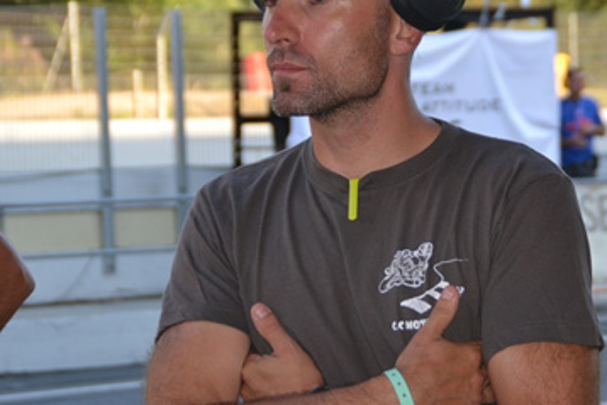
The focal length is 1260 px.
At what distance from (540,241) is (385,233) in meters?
0.29

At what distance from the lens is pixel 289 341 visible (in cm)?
233

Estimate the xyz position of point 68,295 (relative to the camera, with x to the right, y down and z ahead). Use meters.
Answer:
(-2.04, 0.81, 11.07)

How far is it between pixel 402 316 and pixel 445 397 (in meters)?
0.18

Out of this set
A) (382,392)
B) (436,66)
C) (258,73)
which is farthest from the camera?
(258,73)

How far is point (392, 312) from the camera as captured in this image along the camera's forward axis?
7.67 ft

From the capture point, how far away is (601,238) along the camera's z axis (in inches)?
448

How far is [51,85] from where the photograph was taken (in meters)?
12.5

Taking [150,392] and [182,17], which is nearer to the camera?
[150,392]

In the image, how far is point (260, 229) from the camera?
248cm

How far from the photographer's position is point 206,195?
2567mm

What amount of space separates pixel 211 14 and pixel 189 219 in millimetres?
10694

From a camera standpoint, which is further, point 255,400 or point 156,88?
point 156,88

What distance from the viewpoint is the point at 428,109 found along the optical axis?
1077 centimetres

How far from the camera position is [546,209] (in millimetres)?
2322

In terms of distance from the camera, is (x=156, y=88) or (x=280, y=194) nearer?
(x=280, y=194)

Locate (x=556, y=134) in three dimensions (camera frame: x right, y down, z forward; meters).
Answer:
(2.30, -0.61, 11.30)

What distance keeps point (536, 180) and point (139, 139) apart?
10.6m

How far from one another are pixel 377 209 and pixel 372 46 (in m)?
0.33

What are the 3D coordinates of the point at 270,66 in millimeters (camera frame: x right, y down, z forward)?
(-66, -269, 2492)

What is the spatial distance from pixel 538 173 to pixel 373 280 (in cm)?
37

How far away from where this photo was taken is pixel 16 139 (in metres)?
12.1

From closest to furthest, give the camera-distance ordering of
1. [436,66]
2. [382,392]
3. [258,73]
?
[382,392], [436,66], [258,73]
